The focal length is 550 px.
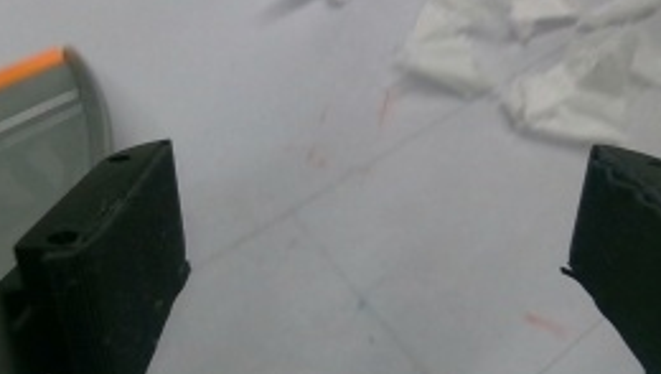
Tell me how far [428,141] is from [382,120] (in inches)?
0.79

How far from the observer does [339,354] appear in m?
0.165

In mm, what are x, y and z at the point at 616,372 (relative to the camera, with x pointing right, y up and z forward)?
(86, -56, 159)

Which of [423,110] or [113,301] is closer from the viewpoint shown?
[113,301]

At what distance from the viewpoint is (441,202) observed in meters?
0.196

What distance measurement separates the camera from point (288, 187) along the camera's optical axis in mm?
201

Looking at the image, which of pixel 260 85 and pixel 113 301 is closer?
pixel 113 301

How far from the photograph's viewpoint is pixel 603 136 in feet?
0.682

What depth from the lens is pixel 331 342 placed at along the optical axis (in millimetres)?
168

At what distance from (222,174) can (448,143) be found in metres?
0.086

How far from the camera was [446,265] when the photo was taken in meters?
0.182

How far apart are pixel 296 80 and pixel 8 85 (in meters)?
0.116

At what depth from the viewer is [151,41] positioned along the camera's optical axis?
0.811 ft

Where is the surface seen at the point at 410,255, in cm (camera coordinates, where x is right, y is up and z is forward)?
(2.7, -2.3, 18.4)

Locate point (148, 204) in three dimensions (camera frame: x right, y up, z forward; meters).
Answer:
(-0.030, -0.003, 0.094)

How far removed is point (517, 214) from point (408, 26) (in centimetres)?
10.3

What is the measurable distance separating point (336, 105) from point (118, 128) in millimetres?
86

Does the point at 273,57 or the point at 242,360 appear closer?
the point at 242,360

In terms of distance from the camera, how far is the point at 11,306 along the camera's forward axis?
75 mm

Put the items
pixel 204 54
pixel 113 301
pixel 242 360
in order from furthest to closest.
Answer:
pixel 204 54 > pixel 242 360 > pixel 113 301

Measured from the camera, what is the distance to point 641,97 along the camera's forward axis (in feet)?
0.727

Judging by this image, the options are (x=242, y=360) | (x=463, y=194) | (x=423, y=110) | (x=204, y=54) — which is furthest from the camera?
(x=204, y=54)
